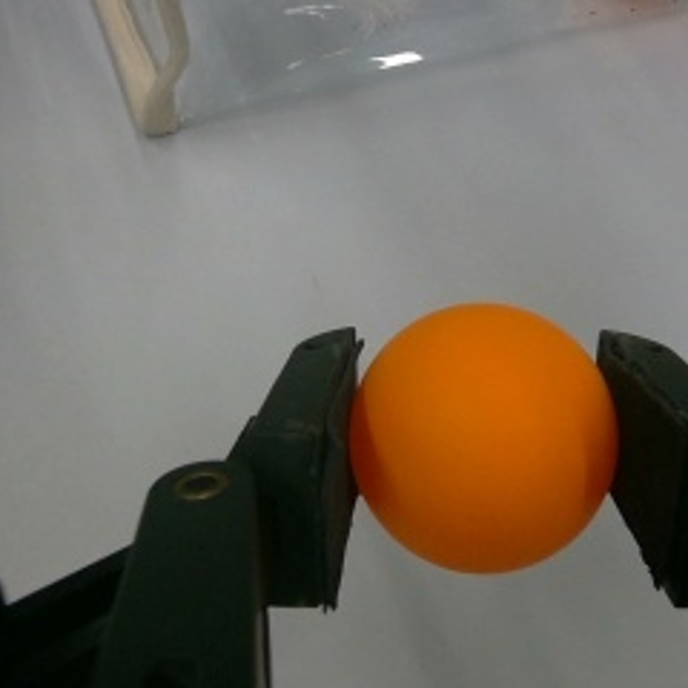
**The orange ball at (483, 419) is how far from the camera?
A. 0.02 m
B. 0.12 m
C. 0.07 m
D. 0.04 m**
C

**I'd like to know the width of the orange ball at (483, 419).
A. 0.05 m
B. 0.02 m
C. 0.03 m
D. 0.01 m**
C

